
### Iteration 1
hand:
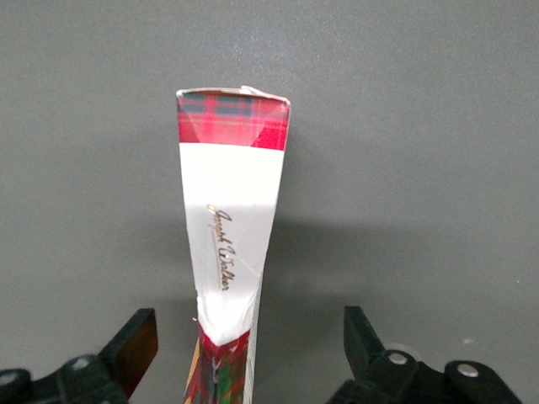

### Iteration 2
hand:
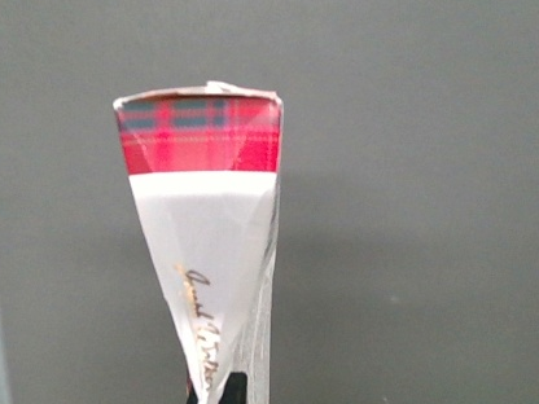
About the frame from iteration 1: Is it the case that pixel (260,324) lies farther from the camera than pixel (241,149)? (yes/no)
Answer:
yes
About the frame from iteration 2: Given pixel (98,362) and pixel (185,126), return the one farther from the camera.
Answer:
Pixel (98,362) lies farther out.
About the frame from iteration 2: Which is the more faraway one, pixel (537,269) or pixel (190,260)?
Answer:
It's pixel (537,269).
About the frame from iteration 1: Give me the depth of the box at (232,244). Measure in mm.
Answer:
Roughly 119 mm from the viewpoint.
